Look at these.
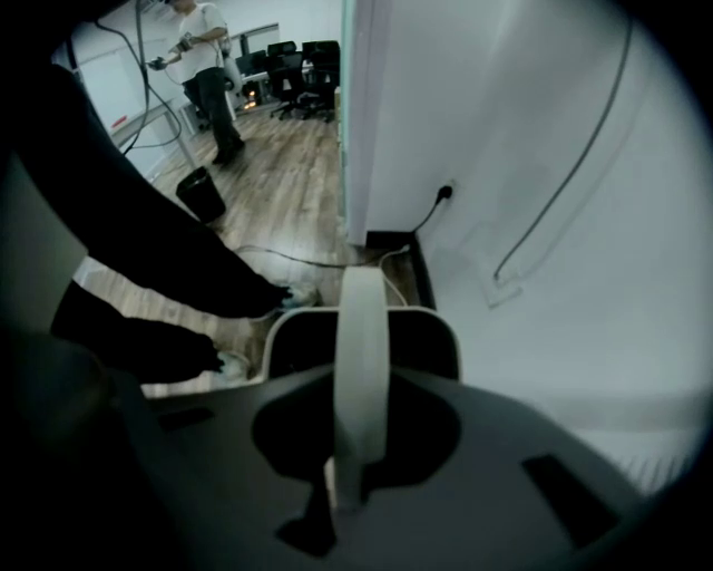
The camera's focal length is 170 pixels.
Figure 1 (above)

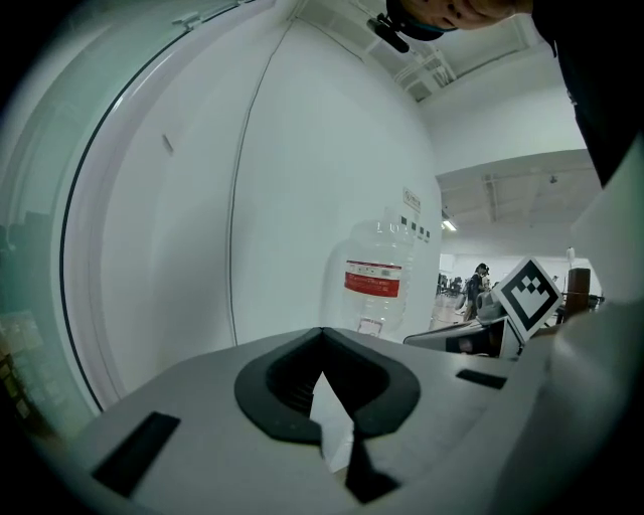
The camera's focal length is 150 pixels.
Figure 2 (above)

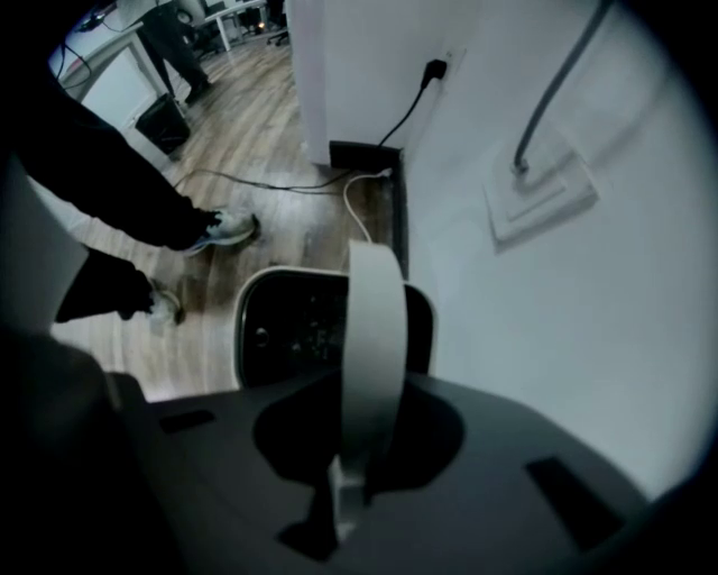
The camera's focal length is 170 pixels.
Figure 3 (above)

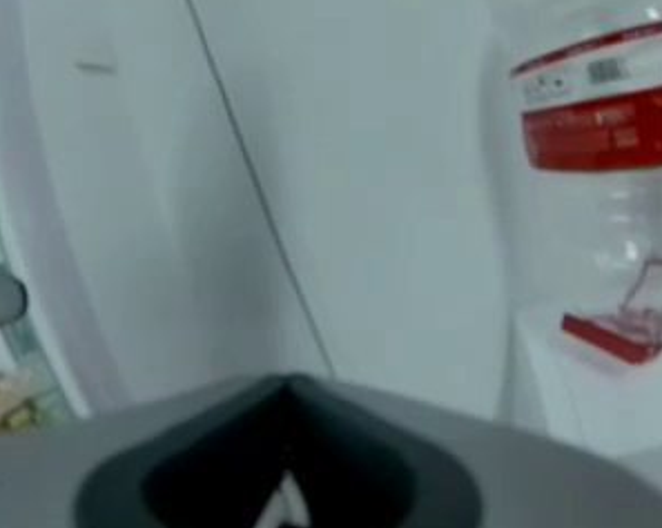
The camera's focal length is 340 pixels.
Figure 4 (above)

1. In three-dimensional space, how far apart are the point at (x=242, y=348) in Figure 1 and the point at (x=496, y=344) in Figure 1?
about 75.3 centimeters
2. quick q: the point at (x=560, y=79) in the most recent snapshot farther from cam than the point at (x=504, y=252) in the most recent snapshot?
no
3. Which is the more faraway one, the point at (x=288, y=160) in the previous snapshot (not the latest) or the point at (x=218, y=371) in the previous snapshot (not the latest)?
the point at (x=288, y=160) in the previous snapshot (not the latest)
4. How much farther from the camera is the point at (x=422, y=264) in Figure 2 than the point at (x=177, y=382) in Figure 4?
40.2 centimeters
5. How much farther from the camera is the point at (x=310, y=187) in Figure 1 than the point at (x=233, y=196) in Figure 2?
49.7 centimeters
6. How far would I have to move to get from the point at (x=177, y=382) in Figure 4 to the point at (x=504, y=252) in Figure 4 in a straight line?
about 64.0 centimeters
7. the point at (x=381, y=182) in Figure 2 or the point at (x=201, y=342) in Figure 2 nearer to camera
the point at (x=201, y=342) in Figure 2
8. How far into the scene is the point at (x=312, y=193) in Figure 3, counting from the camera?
about 46.3 centimeters
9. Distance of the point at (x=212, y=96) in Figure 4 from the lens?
about 50.2 centimeters
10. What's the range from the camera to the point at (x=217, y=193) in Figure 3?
about 43.6 centimeters
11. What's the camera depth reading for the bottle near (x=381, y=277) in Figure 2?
about 43.8 centimeters
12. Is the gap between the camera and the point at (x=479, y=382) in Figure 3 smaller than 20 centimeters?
yes
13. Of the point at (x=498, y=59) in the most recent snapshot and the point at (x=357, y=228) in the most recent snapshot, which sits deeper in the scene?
the point at (x=357, y=228) in the most recent snapshot
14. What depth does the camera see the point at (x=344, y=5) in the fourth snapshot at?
about 39.8 centimeters
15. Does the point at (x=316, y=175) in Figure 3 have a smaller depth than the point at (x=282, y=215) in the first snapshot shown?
yes
